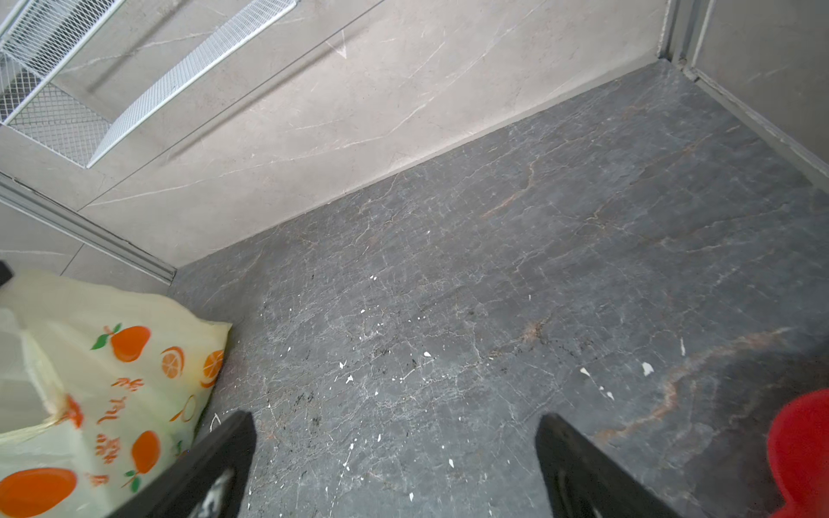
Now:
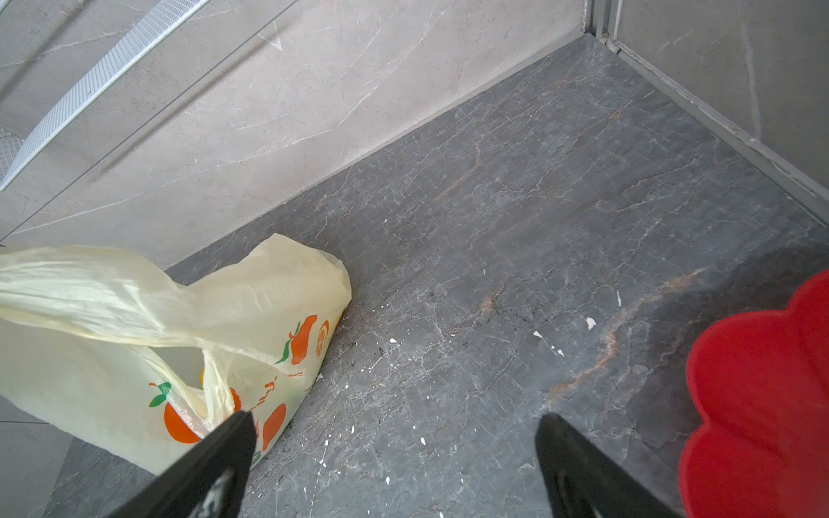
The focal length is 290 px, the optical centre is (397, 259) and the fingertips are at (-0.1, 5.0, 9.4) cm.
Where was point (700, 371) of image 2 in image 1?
[784, 444]
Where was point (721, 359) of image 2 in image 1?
[811, 436]
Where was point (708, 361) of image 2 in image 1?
[794, 435]
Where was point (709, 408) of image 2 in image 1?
[792, 487]
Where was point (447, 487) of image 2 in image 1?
[473, 515]
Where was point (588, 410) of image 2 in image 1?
[638, 463]
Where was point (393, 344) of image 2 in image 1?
[427, 358]
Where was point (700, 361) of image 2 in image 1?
[783, 433]
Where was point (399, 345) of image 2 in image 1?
[433, 360]
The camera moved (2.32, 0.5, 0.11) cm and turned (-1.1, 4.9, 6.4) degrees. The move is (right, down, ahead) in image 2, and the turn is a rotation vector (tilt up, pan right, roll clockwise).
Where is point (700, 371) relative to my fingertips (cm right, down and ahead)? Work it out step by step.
Same point in image 1: (784, 444)
Lens distortion: small, but non-square pixels can throw off triangulation
Depth ≈ 19.4 cm
Right of the camera ≈ 20.4 cm
Down from the camera ≈ 7.0 cm
From the fingertips = (right, down, depth) - fingertips = (20.4, 7.0, 19.4) - (-0.1, 5.0, 9.4) = (20.5, 2.0, 10.0) cm
Is that point where the fingertips would close? no
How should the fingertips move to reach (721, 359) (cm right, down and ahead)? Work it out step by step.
Same point in image 1: (811, 436)
Lens distortion: small
Corrected for the turn = (811, 436) rotated by (1.1, -4.9, -6.4) degrees = (755, 370)
Disparity in x = 755 - 721 = 34 px
Pixels from centre = 755 - 397 = 358 px
Depth = (focal length × move right - pixels from centre × move ahead) / disparity = (290 × 2.32 - 358 × 0.11) / 34 = (672.8 - 39.38) / 34 = 633.42 / 34 = 18.6 cm
Right of the camera ≈ 20.9 cm
Down from the camera ≈ 6.0 cm
From the fingertips = (right, down, depth) - fingertips = (20.9, 6.0, 18.6) - (-0.1, 5.0, 9.4) = (21.0, 1.0, 9.2) cm
Is that point where the fingertips would close? no
